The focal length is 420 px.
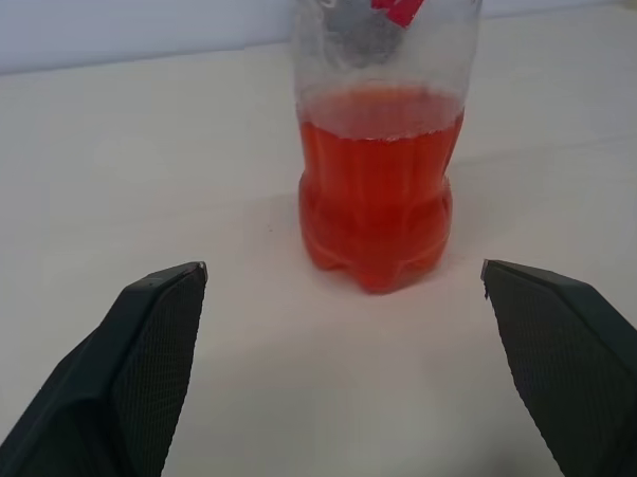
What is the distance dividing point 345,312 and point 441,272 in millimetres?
48

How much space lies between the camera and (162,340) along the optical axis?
2.88 inches

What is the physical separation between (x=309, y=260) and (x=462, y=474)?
0.108 m

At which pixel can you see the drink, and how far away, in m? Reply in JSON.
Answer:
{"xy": [377, 200], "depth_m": 0.152}

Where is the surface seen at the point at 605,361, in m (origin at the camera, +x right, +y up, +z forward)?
(0.043, -0.019, 0.063)

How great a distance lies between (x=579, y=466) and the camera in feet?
0.225

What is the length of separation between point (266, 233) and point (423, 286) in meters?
0.082

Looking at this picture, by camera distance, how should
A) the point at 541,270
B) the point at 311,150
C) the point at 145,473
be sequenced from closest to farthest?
the point at 145,473 → the point at 541,270 → the point at 311,150

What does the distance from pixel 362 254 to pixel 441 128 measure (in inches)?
2.20

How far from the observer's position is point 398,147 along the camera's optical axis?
0.139 m

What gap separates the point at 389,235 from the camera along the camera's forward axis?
0.161 m

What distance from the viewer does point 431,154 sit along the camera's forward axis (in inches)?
5.76

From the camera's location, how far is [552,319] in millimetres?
75

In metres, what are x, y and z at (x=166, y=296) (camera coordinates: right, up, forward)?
(-0.028, -0.011, 0.076)

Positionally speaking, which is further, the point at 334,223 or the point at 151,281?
the point at 334,223

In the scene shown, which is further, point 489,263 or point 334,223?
point 334,223

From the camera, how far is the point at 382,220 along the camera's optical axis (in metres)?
0.158

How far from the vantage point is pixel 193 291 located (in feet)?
0.305
